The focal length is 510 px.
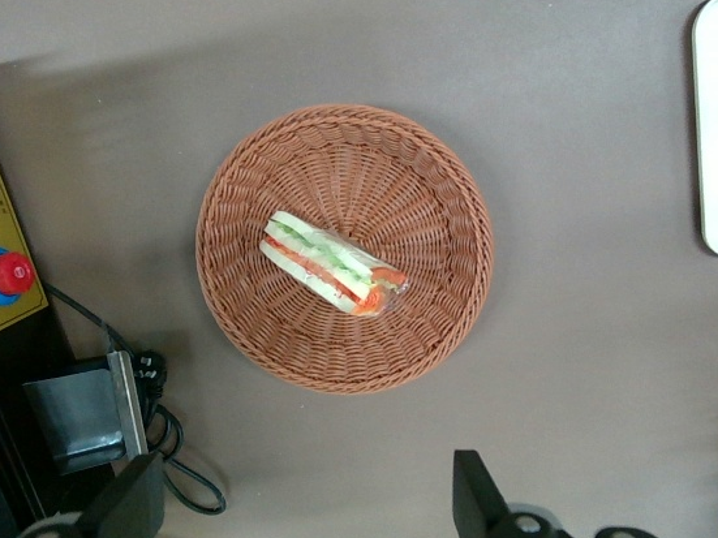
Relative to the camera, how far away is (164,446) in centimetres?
61.7

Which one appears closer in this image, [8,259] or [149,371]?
[8,259]

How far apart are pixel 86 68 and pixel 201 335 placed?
0.30 meters

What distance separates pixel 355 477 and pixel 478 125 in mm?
437

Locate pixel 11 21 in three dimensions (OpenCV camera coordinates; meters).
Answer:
(-0.345, -0.246, 0.510)

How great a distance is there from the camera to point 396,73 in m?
0.50

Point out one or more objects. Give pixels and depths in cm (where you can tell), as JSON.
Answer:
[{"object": "sandwich", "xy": [332, 263], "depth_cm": 45.4}, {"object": "loose cable", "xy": [180, 463]}, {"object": "basket", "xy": [413, 175], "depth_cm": 52.1}]

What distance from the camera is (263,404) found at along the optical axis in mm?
603

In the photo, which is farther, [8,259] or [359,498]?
[359,498]

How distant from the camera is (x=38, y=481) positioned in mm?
503

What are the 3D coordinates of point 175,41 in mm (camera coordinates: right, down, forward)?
(-184, -228, 506)

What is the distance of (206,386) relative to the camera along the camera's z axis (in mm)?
600

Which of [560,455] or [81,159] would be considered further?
[560,455]

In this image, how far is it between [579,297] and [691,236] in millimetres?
135

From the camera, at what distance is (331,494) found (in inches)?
24.83

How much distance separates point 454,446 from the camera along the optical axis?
60.7 centimetres

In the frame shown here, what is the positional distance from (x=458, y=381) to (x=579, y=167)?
27.2cm

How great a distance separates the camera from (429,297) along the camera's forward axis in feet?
1.80
